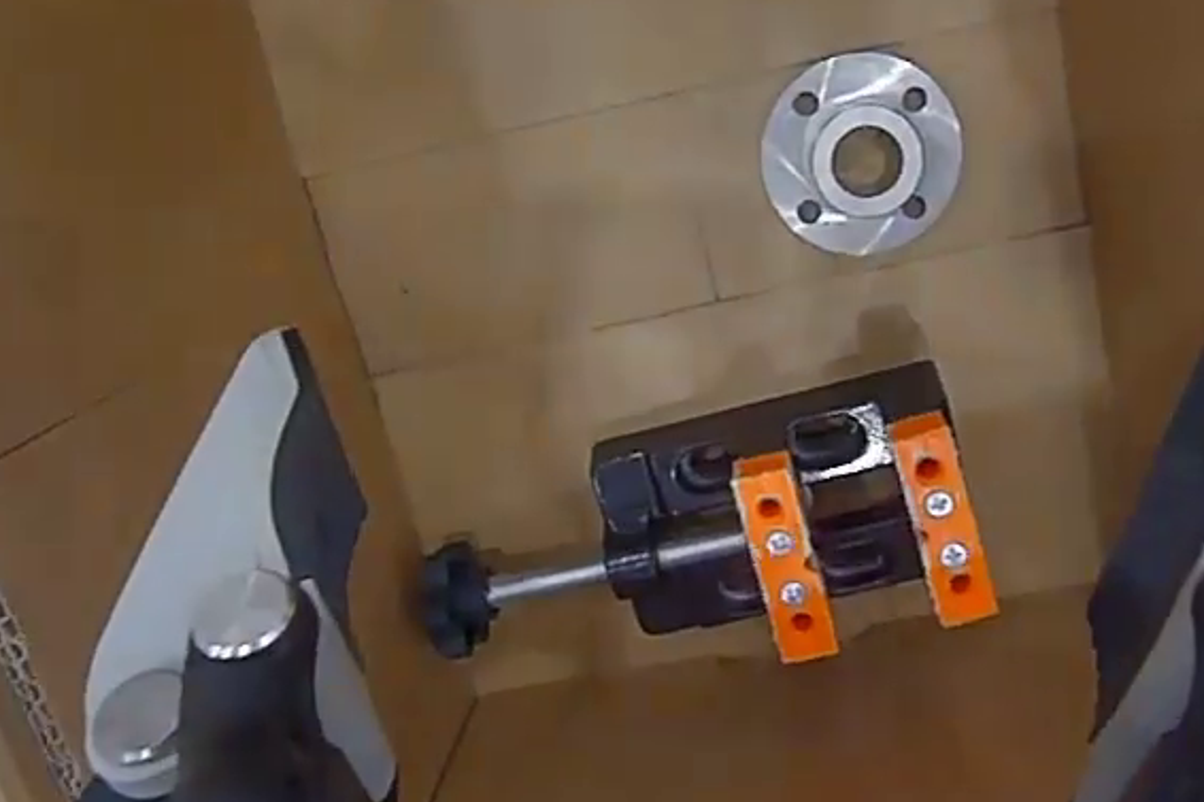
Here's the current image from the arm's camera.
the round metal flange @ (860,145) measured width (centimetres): 5.5
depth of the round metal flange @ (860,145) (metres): 0.288
